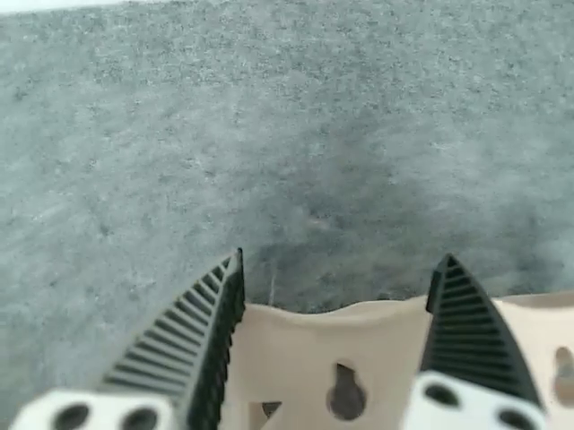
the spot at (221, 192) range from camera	18.9 cm
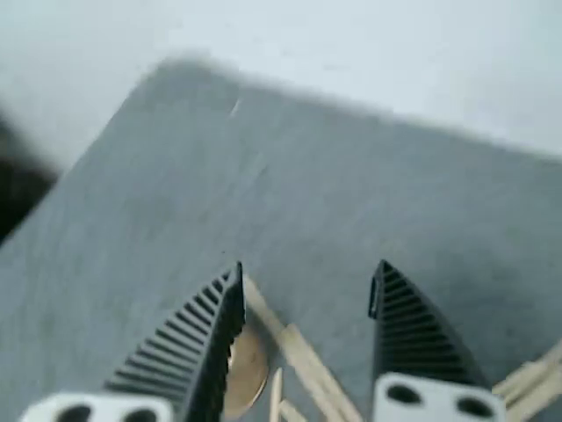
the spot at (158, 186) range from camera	40.7 cm
